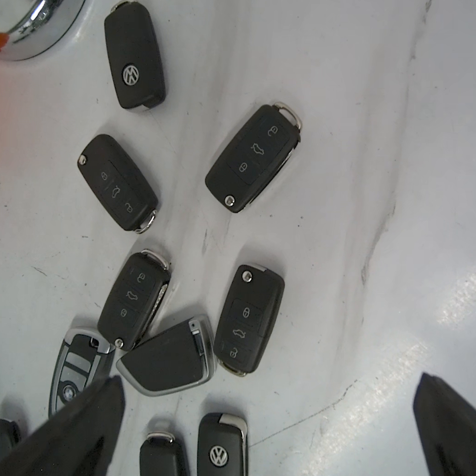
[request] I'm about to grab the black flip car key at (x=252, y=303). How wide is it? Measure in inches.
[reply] Around 1.3 inches across.
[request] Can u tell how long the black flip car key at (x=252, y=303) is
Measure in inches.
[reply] 2.6 inches end to end.
